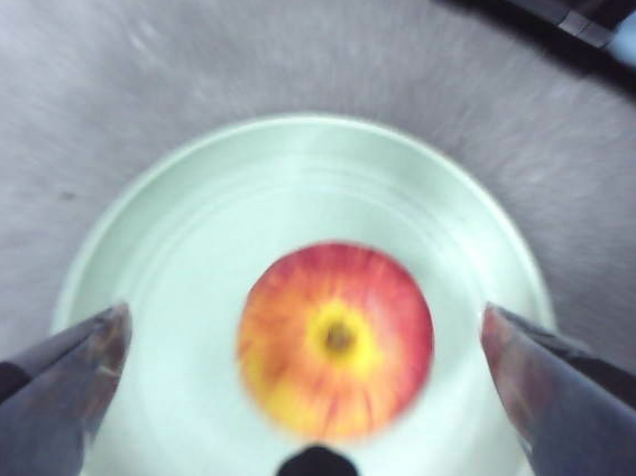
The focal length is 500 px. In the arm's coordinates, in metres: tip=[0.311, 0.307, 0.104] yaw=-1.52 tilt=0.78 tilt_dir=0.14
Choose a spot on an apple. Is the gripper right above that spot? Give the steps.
Apple: pixel (334, 338)
Where the gripper would land: (315, 333)
Error right in the picture ≈ 0.006 m
Error up in the picture ≈ -0.001 m
Picture right, in the arm's axes = (cos(yaw), sin(yaw)) = (cos(-1.52), sin(-1.52)) = (0.051, -0.999)
Picture up, in the arm's axes = (-sin(yaw), cos(yaw)) = (0.999, 0.051)
Move = error right · picture right + error up · picture up = 0.006 · (0.051, -0.999) + (-0.001) · (0.999, 0.051) = (-0.001, -0.006) m
Goal = tip + move = (0.311, 0.307) + (-0.001, -0.006) = (0.310, 0.301) m
Distance to move = √((-0.001)² + (-0.006)²) = 0.006 m
Lined up (within 0.02 m)? 0.006 < 0.02, so yes
